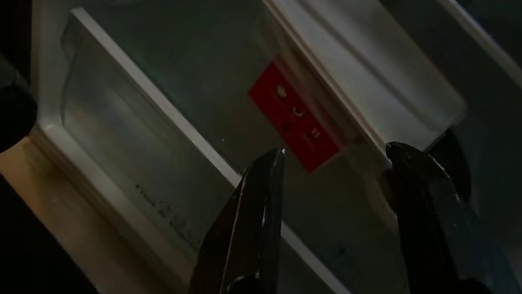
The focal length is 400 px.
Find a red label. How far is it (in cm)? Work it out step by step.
Pixel: (274, 95)
Edges: (260, 76), (324, 161)
Apparent size = √((324 − 260)² + (161 − 76)²) = 106 px
True size ≈ 10.0 cm
Distance = focal length × true size ÷ apparent size = 400 × 10.0 ÷ 106 = 37.7 cm
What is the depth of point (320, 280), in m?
0.340
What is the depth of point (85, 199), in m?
0.534
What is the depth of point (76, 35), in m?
0.396
